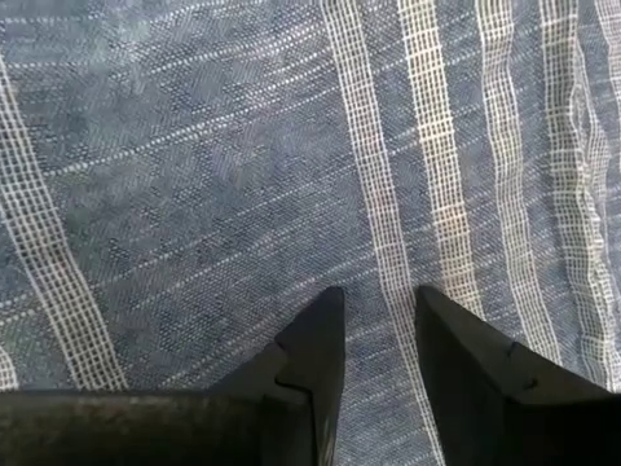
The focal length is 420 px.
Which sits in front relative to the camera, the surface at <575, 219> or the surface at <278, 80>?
the surface at <278, 80>
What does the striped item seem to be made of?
Woven cloth
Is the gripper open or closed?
Slightly open
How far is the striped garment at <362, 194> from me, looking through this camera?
roughly 9.9 centimetres
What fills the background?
A blue fabric with pale stripes fills the view behind the gripper.
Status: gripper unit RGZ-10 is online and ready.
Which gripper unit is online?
The gripper unit online is RGZ-10.
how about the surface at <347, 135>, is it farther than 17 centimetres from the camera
no
